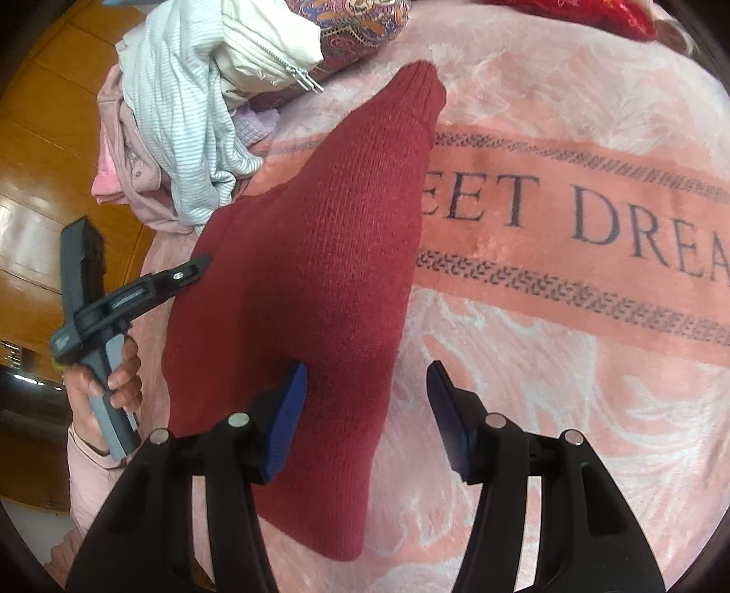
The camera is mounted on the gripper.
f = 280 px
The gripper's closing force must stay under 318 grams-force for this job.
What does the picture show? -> A hand-held gripper touches a dark red knit garment on a pink patterned bedcover, with more clothes piled nearby.
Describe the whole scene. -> A dark red knit garment lies on a pink and white patterned bedcover with printed lettering. A pile of other clothes sits at the upper left, near a brown wooden surface. A hand at the left holds a dark gripper device that touches the garment, and two black jaws show at the bottom edge.
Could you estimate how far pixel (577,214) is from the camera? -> ~0.133 m
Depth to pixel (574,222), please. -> ~0.133 m
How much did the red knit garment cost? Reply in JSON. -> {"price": null, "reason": "can't tell from the photo"}
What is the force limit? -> 318 grams-force
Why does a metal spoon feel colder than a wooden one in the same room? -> Metal conducts heat away from your hand faster than wood does.
